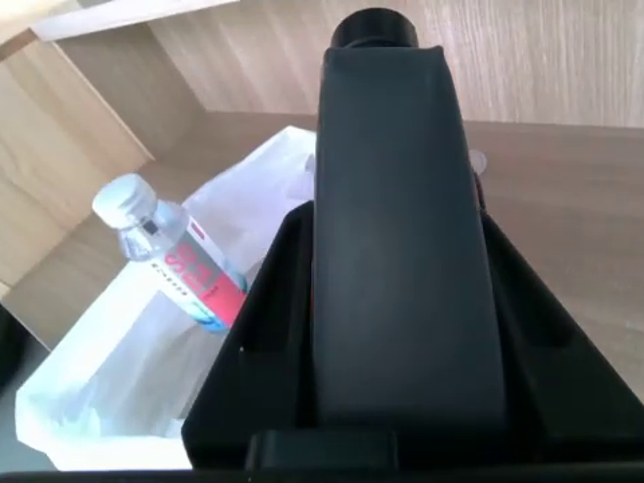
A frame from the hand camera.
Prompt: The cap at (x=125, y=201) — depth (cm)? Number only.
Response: 31.1

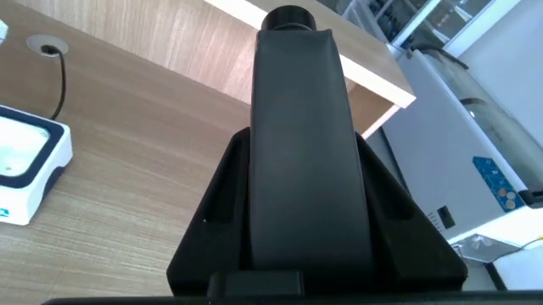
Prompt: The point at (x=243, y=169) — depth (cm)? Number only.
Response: 9.6

